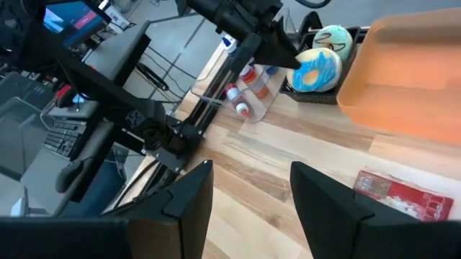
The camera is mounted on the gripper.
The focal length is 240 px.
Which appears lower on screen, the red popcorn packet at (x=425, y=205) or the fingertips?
The red popcorn packet at (x=425, y=205).

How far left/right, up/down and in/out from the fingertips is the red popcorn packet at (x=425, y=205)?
23.0 cm to the right; 13.2 cm down; 14.1 cm forward.

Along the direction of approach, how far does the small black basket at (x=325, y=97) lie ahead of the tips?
Roughly 33.0 cm.

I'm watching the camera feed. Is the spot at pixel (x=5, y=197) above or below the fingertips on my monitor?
Below.

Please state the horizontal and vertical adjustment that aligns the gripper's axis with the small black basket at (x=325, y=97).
16.5 cm to the right; 3.9 cm down.

